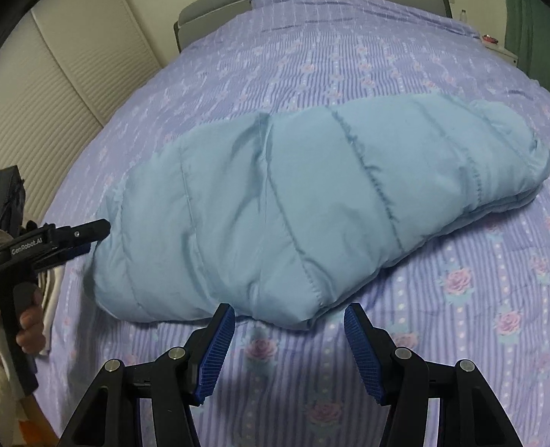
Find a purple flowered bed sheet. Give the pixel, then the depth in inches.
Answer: (475, 324), 4.2 inches
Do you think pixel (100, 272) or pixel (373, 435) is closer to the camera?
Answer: Pixel (373, 435), it seems.
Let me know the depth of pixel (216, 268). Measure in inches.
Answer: Its depth is about 5.4 inches.
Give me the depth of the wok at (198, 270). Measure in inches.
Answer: This image doesn't seem to have a wok in it.
